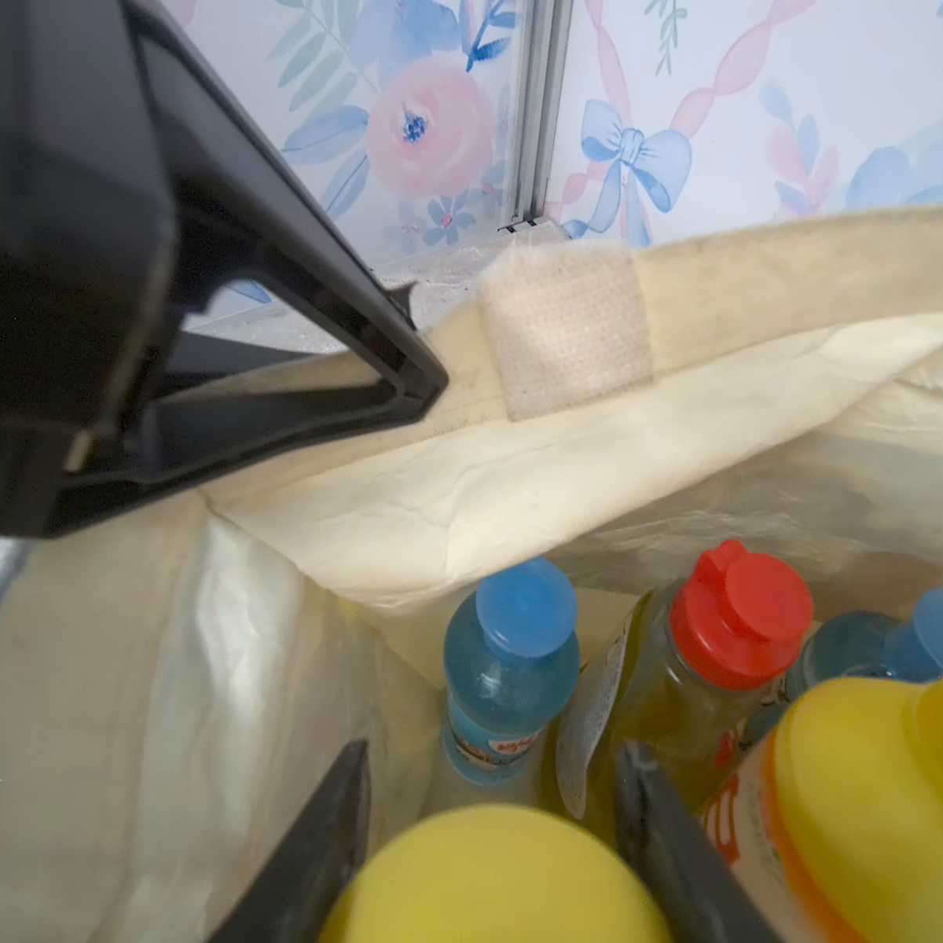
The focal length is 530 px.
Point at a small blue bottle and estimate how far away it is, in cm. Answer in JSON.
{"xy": [511, 633], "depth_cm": 16.9}
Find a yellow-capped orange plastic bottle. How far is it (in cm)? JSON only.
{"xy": [914, 816], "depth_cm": 9.9}
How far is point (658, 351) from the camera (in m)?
0.13
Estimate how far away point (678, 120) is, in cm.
45.4
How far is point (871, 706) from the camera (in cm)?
11.5
